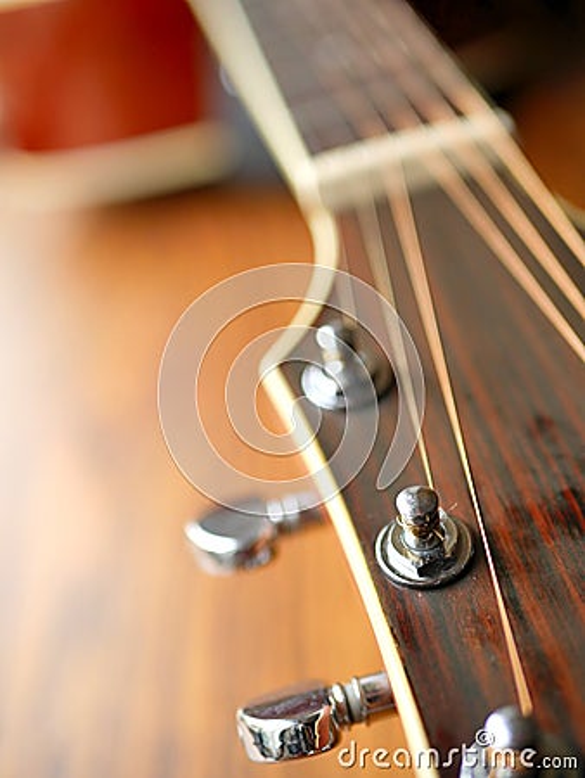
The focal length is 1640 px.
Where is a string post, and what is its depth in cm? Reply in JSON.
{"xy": [423, 542], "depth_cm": 30.6}
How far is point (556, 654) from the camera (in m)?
0.293
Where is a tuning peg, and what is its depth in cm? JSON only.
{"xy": [310, 718], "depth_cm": 30.0}
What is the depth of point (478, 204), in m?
0.401
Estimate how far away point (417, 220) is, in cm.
40.1
